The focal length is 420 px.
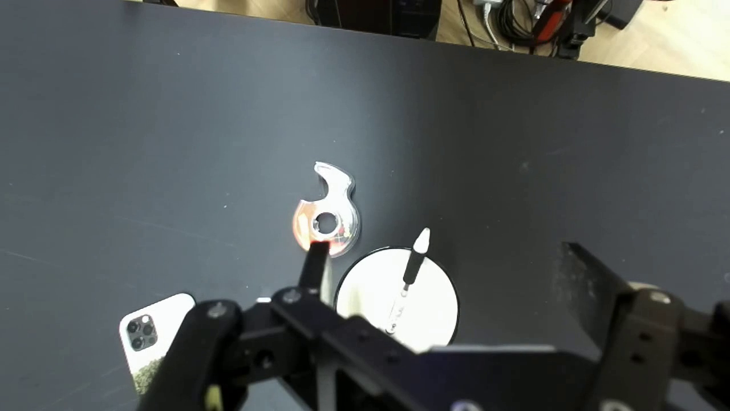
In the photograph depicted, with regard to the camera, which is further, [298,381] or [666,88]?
[666,88]

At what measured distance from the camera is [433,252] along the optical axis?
0.41m

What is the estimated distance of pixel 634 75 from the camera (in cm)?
43.2

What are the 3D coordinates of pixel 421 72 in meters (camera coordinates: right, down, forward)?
(0.058, -0.144, 0.445)

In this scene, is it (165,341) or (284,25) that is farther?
(284,25)

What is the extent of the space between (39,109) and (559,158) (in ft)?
1.83

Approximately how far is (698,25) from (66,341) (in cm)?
169.7

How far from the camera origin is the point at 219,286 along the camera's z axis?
417 mm

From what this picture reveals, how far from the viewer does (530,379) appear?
0.286 ft

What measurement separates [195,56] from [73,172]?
0.18 metres

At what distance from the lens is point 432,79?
0.44 metres

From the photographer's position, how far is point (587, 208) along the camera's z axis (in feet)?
1.35

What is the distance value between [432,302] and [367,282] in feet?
0.17

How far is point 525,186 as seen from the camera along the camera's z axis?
0.42 metres

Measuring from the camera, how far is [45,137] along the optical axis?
454mm

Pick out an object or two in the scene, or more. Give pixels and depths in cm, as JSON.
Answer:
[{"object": "cup", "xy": [436, 299], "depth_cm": 32.3}, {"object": "phone", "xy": [154, 334], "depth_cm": 40.6}, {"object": "tape dispenser", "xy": [336, 212], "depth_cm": 41.1}]

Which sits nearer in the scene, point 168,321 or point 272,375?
point 272,375

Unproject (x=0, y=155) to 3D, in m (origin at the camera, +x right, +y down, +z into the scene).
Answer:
(-0.396, -0.057, 0.453)
